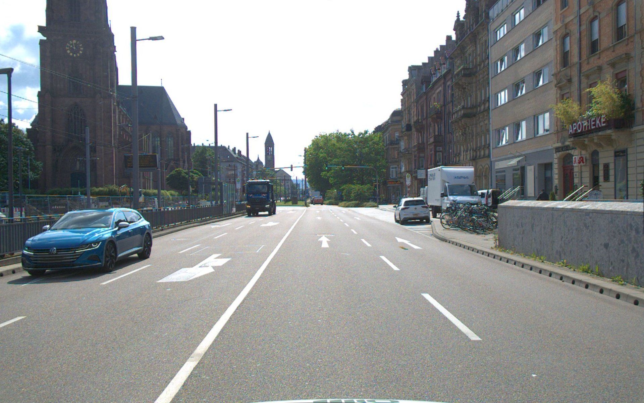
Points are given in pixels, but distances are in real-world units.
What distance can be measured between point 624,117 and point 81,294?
2836cm

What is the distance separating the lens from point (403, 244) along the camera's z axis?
760 inches

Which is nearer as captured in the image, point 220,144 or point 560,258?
point 560,258

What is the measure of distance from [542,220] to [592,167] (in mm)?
22117

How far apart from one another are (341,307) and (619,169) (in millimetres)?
26760

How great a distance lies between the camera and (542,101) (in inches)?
1547

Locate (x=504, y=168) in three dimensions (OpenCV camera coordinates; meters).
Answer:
(15.43, -2.45, 47.04)

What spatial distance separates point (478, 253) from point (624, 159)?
689 inches

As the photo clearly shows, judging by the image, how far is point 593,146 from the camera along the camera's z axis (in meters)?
31.8

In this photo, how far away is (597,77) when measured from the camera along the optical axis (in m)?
31.6

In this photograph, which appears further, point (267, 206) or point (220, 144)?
point (267, 206)

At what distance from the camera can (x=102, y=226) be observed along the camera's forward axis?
15539mm

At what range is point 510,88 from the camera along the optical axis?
4596cm

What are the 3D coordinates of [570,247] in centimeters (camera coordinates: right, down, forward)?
(524, 101, 1169)

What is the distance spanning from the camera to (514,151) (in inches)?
1767

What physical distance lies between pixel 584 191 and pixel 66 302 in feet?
98.9

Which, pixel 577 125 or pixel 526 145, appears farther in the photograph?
pixel 526 145

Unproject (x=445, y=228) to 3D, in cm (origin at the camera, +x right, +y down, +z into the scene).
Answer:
(566, 136, 2596)

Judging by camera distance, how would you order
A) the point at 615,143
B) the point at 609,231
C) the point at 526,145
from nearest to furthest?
the point at 609,231 < the point at 615,143 < the point at 526,145

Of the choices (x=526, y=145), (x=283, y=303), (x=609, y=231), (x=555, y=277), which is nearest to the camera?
(x=283, y=303)

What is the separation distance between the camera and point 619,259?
9.79 metres

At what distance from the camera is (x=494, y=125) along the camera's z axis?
49577mm

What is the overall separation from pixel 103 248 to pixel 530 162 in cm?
3559
